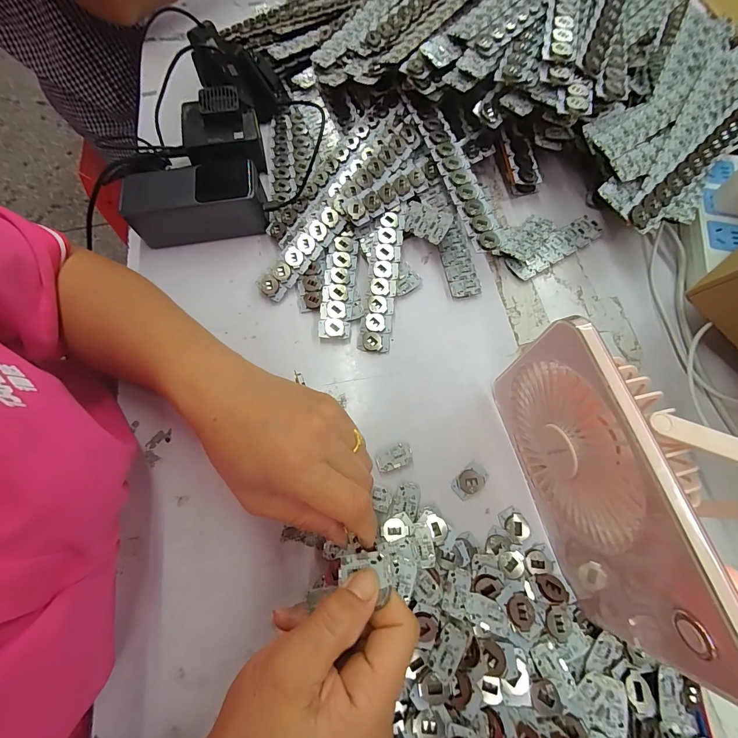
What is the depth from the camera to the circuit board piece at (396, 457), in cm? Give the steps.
Edges: (375, 464), (411, 451)
True size across the view ≈ 3.1 cm
Size in the image = √((411 − 375)² + (464 − 451)²) = 38 px
Focal length ≈ 350 px
Depth = focal length × true size ÷ size in the image = 350 × 3.1 ÷ 38 = 28.6 cm
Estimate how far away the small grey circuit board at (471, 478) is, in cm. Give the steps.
Edges: (456, 495), (484, 468)
True size across the view ≈ 3.1 cm
Size in the image = √((484 − 456)² + (495 − 468)²) = 39 px
Depth = focal length × true size ÷ size in the image = 350 × 3.1 ÷ 39 = 27.8 cm
